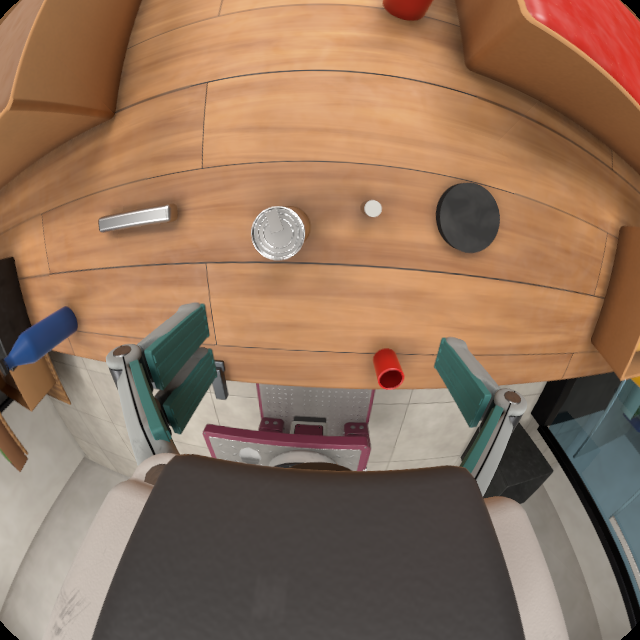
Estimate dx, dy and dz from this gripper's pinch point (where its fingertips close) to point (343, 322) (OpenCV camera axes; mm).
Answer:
(33, -11, 263)

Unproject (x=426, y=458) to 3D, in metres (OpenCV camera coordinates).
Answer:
(0.807, 1.050, 1.707)

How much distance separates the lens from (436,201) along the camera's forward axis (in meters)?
0.313

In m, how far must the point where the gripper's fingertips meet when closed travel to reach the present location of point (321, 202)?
0.255

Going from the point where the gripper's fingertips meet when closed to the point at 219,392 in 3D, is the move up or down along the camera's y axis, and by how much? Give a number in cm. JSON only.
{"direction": "down", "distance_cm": 11.6}

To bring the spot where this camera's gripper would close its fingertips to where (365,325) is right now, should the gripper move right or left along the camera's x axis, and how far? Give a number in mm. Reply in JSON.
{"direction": "right", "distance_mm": 66}

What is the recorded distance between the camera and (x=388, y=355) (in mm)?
392

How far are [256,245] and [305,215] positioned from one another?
3.37 inches

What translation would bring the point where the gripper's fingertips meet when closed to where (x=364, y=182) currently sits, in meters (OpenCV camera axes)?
(0.056, -0.193, 0.178)

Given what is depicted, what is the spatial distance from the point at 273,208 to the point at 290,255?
53 millimetres

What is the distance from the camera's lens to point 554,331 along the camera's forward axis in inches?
15.21

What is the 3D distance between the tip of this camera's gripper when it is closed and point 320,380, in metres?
0.322

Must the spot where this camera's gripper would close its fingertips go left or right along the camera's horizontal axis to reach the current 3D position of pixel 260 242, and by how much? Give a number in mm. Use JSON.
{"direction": "left", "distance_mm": 66}

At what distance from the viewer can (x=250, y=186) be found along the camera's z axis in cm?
31.6

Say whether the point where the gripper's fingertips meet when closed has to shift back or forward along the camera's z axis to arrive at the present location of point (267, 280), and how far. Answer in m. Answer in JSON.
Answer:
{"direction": "forward", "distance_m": 0.239}

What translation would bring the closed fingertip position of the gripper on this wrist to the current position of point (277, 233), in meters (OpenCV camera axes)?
(-0.047, -0.105, 0.133)

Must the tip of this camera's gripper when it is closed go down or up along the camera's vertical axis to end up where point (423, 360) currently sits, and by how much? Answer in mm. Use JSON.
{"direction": "down", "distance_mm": 54}

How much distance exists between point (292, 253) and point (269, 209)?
53 millimetres

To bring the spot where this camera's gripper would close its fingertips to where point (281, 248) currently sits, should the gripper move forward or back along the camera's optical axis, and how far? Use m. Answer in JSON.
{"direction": "forward", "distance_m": 0.140}

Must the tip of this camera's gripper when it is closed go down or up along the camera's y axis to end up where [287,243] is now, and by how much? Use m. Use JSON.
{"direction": "up", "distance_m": 0.095}
